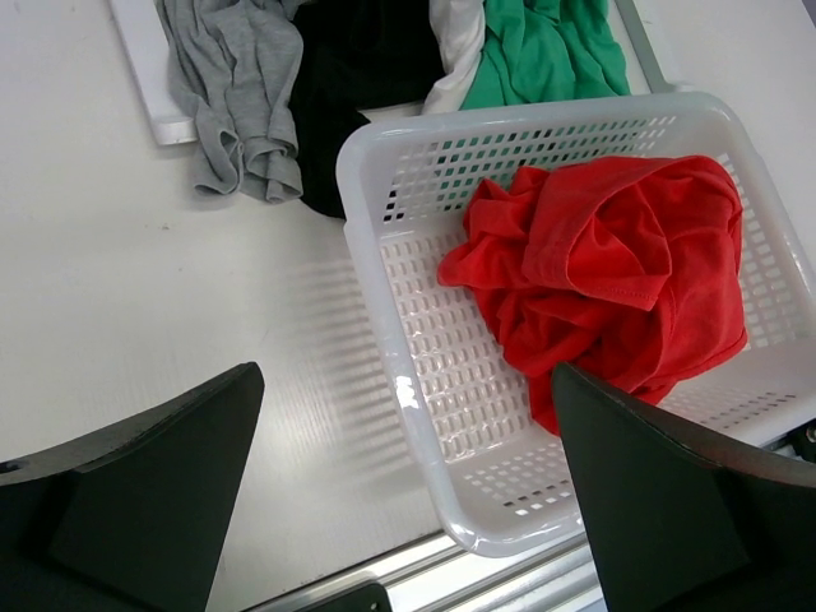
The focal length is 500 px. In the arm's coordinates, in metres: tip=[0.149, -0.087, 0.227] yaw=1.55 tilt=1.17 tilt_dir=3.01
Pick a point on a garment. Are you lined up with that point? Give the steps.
Garment: pixel (599, 267)
Going straight down, the gripper lands at: (329, 417)
Error right in the picture ~ 0.152 m
Error up in the picture ~ 0.088 m
Picture right, in the arm's axes = (cos(yaw), sin(yaw)) = (cos(1.55), sin(1.55)) = (0.021, 1.000)
Picture up, in the arm's axes = (-sin(yaw), cos(yaw)) = (-1.000, 0.021)
Move = error right * picture right + error up * picture up = 0.152 * (0.021, 1.000) + 0.088 * (-1.000, 0.021) = (-0.085, 0.154) m
Target = tip + move = (0.149, -0.087) + (-0.085, 0.154) = (0.064, 0.067) m
Length of the move = sqrt((-0.085)**2 + 0.154**2) = 0.176 m
Lined up (within 0.02 m)? 0.176 >= 0.02, so no
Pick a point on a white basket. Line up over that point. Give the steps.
White basket: pixel (409, 172)
Going straight down, the gripper lands at: (329, 417)
Error right in the picture ~ 0.041 m
Error up in the picture ~ 0.163 m
Picture right, in the arm's axes = (cos(yaw), sin(yaw)) = (cos(1.55), sin(1.55)) = (0.021, 1.000)
Picture up, in the arm's axes = (-sin(yaw), cos(yaw)) = (-1.000, 0.021)
Move = error right * picture right + error up * picture up = 0.041 * (0.021, 1.000) + 0.163 * (-1.000, 0.021) = (-0.162, 0.044) m
Target = tip + move = (0.149, -0.087) + (-0.162, 0.044) = (-0.013, -0.043) m
Length of the move = sqrt((-0.162)**2 + 0.044**2) = 0.168 m
Lined up to begin with (within 0.02 m)? 0.168 >= 0.02, so no
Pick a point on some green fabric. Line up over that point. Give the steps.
Green fabric: pixel (551, 50)
Going straight down, the gripper lands at: (329, 417)
Error right in the picture ~ 0.173 m
Error up in the picture ~ 0.316 m
Picture right, in the arm's axes = (cos(yaw), sin(yaw)) = (cos(1.55), sin(1.55)) = (0.021, 1.000)
Picture up, in the arm's axes = (-sin(yaw), cos(yaw)) = (-1.000, 0.021)
Move = error right * picture right + error up * picture up = 0.173 * (0.021, 1.000) + 0.316 * (-1.000, 0.021) = (-0.312, 0.180) m
Target = tip + move = (0.149, -0.087) + (-0.312, 0.180) = (-0.163, 0.093) m
Length of the move = sqrt((-0.312)**2 + 0.180**2) = 0.360 m
Lined up to begin with (within 0.02 m)? 0.360 >= 0.02, so no
